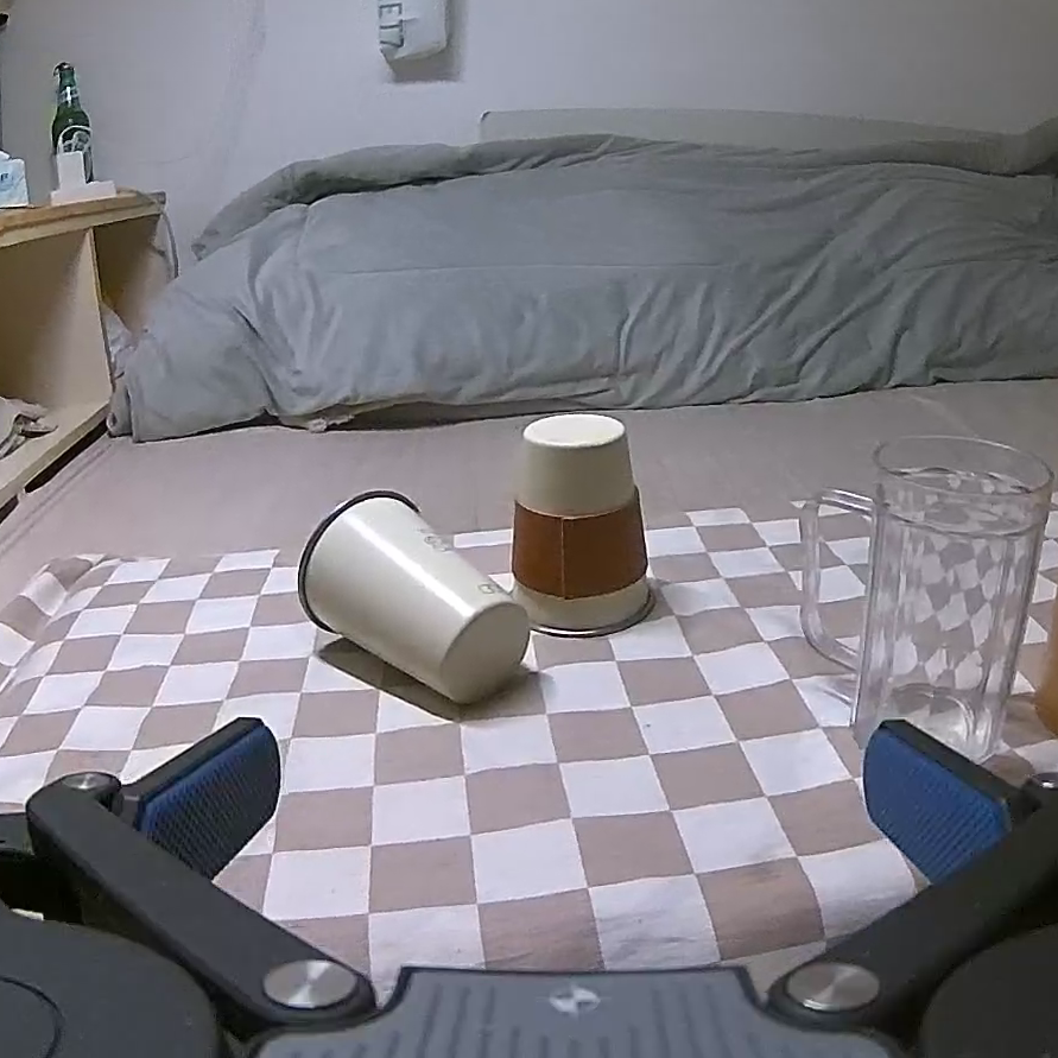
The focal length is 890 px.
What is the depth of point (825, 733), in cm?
38.3
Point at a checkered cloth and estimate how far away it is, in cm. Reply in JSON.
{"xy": [648, 803], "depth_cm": 34.9}
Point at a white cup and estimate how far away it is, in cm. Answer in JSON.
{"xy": [385, 583], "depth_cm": 42.2}
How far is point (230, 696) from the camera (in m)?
0.42
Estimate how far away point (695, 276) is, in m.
1.18
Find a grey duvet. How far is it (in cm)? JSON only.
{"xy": [596, 272], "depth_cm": 116.6}
